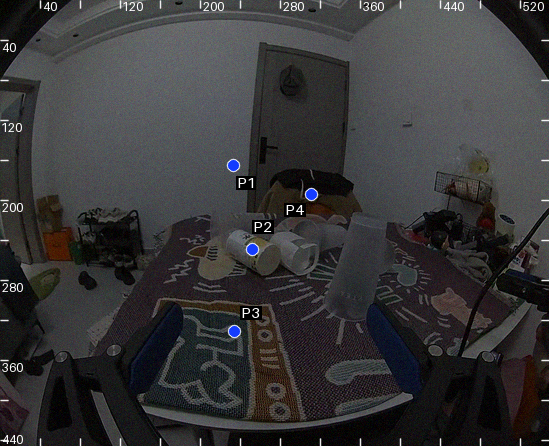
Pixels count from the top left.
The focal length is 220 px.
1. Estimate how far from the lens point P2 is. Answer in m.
0.410
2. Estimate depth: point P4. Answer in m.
1.328
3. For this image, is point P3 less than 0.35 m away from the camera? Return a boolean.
true
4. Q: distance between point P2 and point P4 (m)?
0.981
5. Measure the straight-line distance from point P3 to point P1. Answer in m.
1.743
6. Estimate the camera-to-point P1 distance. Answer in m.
1.857
